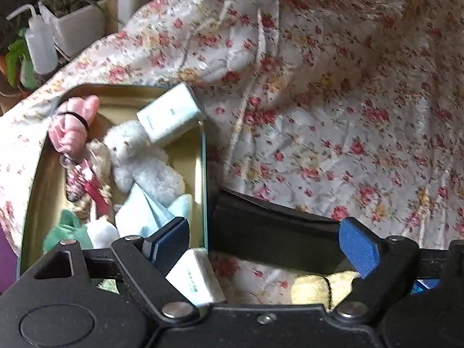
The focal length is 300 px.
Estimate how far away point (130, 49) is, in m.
0.381
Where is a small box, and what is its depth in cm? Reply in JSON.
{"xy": [170, 118], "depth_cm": 33.3}
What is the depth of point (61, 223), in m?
0.246
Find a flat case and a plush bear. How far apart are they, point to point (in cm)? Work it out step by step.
Flat case: at (272, 232), depth ≈ 30.6 cm
Plush bear: at (141, 160), depth ≈ 30.9 cm
Difference across the image ≈ 16.3 cm
Depth difference = 30.9 - 30.6 = 0.3 cm
Total distance = sqrt(difference across the image^2 + depth difference^2) = sqrt(16.3^2 + 0.3^2) = 16.3 cm
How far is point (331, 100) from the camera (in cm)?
47.0
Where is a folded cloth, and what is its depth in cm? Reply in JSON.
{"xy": [145, 212], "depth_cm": 26.7}
